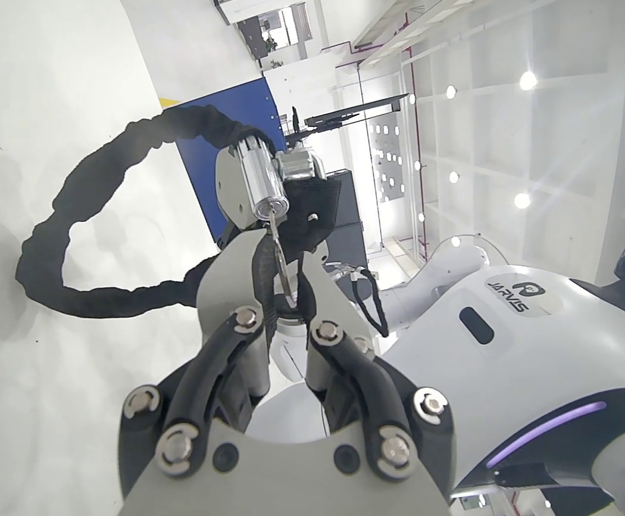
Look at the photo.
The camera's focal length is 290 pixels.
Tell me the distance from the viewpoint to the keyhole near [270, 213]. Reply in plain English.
Depth: 14.1 cm.

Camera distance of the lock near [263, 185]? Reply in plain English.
Roughly 13.7 cm.

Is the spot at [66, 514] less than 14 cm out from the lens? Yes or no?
No

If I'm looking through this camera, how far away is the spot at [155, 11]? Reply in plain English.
Roughly 219.1 cm.

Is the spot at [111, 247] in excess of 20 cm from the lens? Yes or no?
Yes

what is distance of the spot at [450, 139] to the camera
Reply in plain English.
615.5 cm.

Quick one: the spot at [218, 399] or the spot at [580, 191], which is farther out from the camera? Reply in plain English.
The more distant is the spot at [580, 191].

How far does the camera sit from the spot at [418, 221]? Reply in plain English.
About 745.3 cm.

